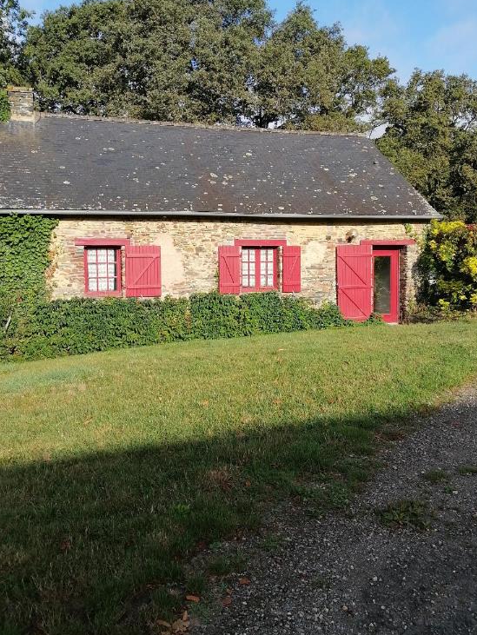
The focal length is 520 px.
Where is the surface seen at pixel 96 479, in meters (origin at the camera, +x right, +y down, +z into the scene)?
(-1.22, 1.39, 4.56)

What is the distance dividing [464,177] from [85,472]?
29.7 metres

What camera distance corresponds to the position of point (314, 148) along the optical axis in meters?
17.3

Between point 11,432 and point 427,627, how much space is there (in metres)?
4.89

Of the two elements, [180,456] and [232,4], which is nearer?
[180,456]

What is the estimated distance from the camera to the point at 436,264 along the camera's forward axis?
14741 mm

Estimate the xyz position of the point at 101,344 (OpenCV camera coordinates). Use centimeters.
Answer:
(-330, 64, 1258)

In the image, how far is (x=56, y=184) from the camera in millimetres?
13120

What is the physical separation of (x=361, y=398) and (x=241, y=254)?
27.2 ft

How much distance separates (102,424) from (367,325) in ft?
33.2

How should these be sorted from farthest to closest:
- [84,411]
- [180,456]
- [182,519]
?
[84,411] > [180,456] > [182,519]

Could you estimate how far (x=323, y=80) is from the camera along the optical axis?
28.1m

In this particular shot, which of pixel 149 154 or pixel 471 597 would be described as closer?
pixel 471 597

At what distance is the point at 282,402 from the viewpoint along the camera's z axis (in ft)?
21.6

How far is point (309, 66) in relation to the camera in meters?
28.4

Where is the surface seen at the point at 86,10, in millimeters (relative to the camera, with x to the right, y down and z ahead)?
(-8177, -16500, 27322)

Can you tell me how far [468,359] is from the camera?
27.6 feet

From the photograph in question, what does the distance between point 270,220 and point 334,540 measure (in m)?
11.3

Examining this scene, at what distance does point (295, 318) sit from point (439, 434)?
8882 millimetres

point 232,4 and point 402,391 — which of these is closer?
point 402,391

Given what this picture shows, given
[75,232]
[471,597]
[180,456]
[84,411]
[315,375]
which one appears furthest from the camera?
[75,232]

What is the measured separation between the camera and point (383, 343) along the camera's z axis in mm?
10238

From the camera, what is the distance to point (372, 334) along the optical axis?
459 inches
